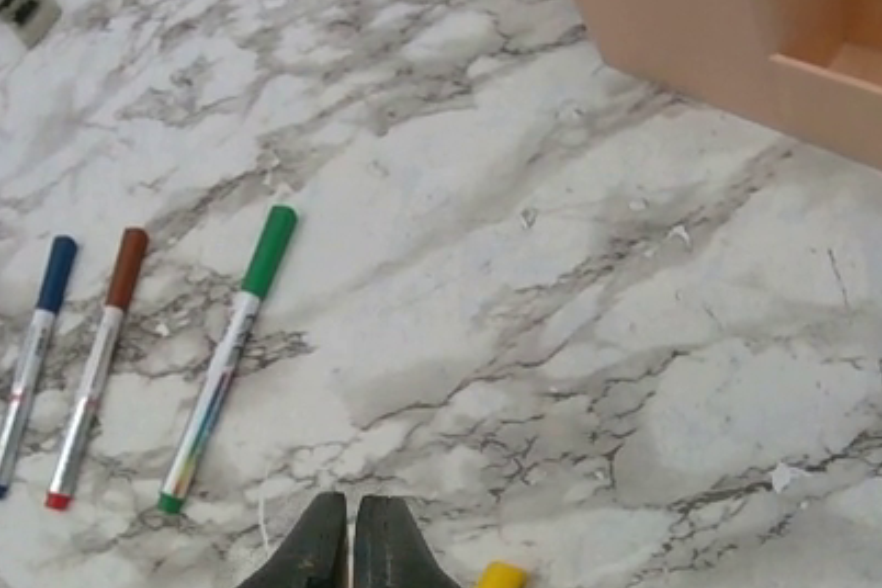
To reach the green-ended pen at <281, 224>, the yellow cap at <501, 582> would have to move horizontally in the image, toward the left.
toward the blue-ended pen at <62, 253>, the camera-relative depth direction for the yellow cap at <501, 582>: farther
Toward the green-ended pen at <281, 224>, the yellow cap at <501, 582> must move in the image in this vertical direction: up.
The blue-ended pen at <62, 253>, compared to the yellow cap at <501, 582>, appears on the left side in the image.
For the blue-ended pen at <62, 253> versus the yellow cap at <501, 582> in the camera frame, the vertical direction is up.
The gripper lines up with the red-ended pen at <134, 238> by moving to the left.
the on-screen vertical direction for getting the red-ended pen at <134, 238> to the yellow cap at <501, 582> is down
